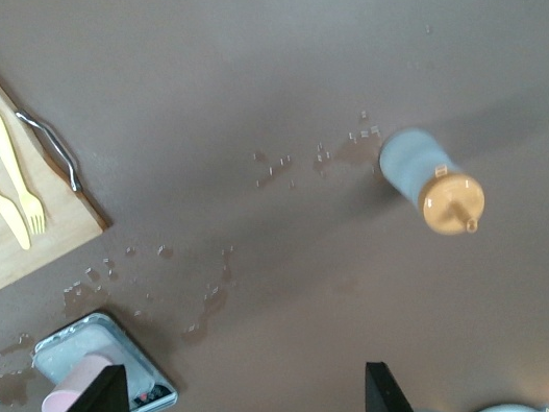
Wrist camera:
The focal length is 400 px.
<question>What's the distance to pixel (466, 201) from the camera position? Use a full sentence.</question>
<answer>The estimated depth of pixel (466, 201) from the camera is 0.350 m.</answer>
<question>What's the distance to pixel (108, 242) from the camera position? Use a full sentence.</question>
<answer>The estimated depth of pixel (108, 242) from the camera is 0.563 m.</answer>
<question>What's the distance to pixel (204, 16) from the camera position? Use a full sentence.</question>
<answer>The estimated depth of pixel (204, 16) from the camera is 0.450 m.</answer>
<question>What's the distance to pixel (543, 257) from the camera position? Use a full sentence.</question>
<answer>The estimated depth of pixel (543, 257) from the camera is 0.543 m.</answer>
<question>What's the distance to pixel (393, 161) from the camera position? Use a full sentence.</question>
<answer>The estimated depth of pixel (393, 161) from the camera is 0.461 m.</answer>
<question>What's the distance to pixel (431, 356) from the camera position? Use a full sentence.</question>
<answer>The estimated depth of pixel (431, 356) from the camera is 0.615 m.</answer>
<question>Quick one: depth of pixel (415, 298)? Use a full sentence.</question>
<answer>The distance from the camera to pixel (415, 298) is 0.577 m.</answer>
<question>Please estimate how far pixel (204, 16) lies from pixel (108, 242). Use a full sentence.</question>
<answer>The segment joining pixel (204, 16) and pixel (108, 242) has a length of 0.324 m.</answer>
